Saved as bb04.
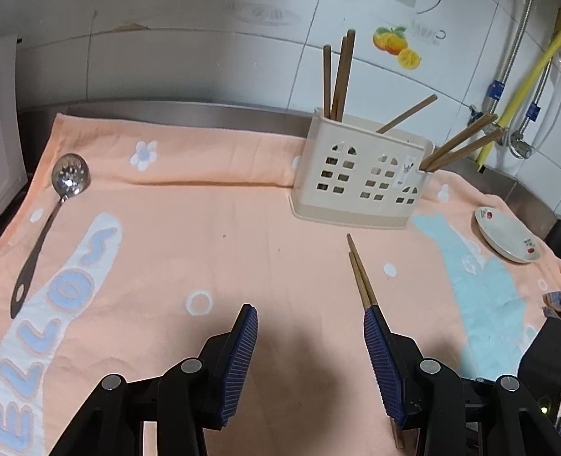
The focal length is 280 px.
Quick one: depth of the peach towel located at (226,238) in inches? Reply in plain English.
About 12.8 in from the camera.
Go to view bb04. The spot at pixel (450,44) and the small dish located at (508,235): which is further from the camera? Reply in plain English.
I'd go with the small dish located at (508,235).
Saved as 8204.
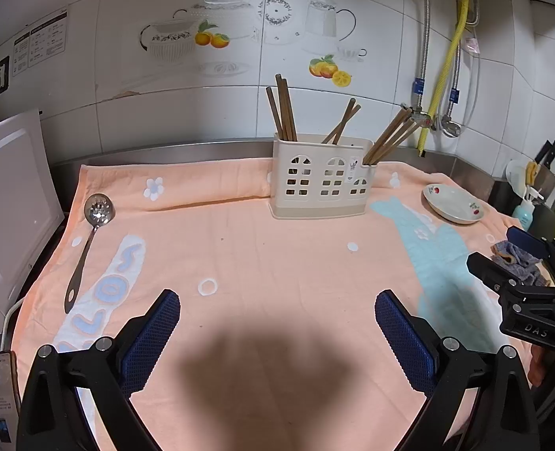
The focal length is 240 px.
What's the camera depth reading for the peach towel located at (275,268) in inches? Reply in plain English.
Depth: 13.2 in.
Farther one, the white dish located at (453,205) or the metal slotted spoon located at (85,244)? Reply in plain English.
That's the white dish.
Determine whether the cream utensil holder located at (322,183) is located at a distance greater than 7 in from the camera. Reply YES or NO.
YES
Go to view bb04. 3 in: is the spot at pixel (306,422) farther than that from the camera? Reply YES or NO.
YES
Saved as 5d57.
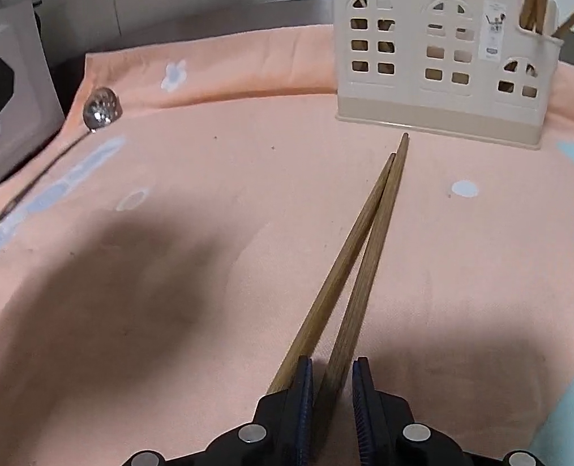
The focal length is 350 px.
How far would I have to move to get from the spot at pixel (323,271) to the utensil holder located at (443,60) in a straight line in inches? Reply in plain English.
Looks like 7.9 in.
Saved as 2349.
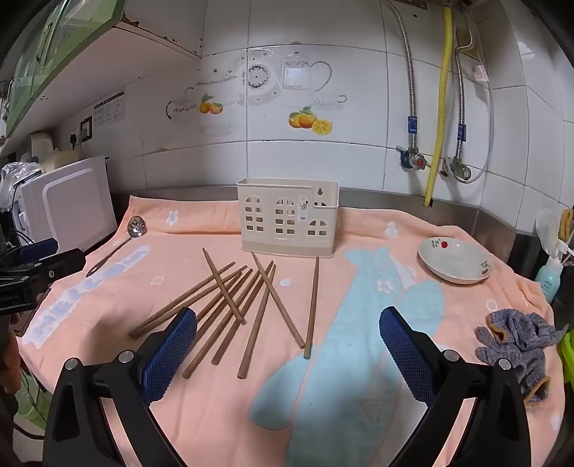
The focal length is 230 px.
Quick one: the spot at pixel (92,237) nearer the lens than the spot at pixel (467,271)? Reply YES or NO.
NO
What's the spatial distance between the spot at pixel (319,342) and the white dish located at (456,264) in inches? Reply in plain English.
approx 14.2 in
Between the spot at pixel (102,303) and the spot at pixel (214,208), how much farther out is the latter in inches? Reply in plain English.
About 10.0 in further away.
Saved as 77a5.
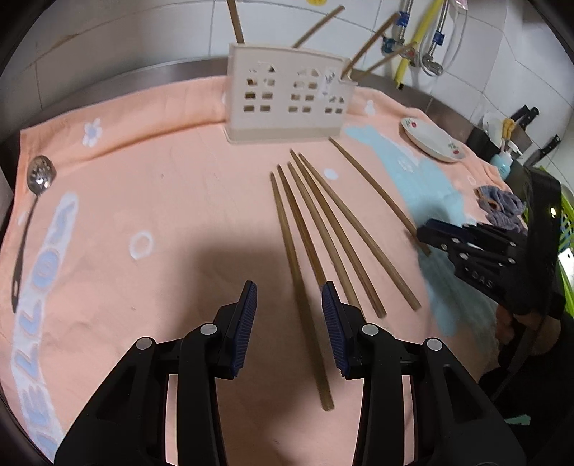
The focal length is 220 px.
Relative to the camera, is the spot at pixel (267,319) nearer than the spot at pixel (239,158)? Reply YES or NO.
YES
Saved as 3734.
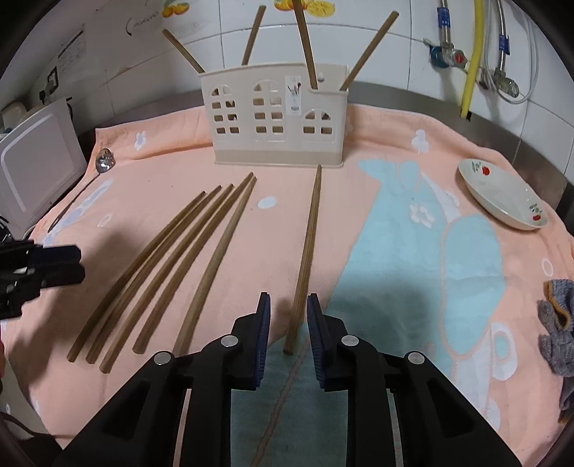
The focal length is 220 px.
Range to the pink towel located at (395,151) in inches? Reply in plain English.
Close to 12.8 in.
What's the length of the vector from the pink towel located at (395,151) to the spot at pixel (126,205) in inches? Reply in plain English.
It comes to 17.1 in.
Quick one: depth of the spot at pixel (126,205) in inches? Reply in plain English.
Roughly 9.9 in from the viewpoint.
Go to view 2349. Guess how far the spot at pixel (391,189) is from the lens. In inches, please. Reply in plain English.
20.0 in or so.
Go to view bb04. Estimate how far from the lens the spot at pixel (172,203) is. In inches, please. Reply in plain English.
Roughly 14.1 in from the viewpoint.
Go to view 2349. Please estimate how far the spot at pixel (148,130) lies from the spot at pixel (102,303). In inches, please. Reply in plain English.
Around 19.0 in, point to point.
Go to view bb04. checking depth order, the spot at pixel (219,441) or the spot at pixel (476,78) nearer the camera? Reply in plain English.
The spot at pixel (219,441) is the nearer one.
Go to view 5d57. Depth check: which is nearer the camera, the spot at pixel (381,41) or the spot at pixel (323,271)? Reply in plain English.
The spot at pixel (323,271) is in front.
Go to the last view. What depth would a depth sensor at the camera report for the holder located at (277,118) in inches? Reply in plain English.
About 9.6 in.
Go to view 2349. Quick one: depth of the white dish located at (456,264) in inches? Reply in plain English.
I'd estimate 15.3 in.
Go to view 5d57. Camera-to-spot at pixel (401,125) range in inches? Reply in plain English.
11.2 in from the camera.
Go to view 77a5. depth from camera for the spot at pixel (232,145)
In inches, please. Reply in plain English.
About 11.3 in.
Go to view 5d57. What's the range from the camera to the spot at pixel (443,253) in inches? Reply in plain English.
Maybe 6.5 in.
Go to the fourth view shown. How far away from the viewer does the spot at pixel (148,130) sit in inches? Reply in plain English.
About 20.2 in from the camera.
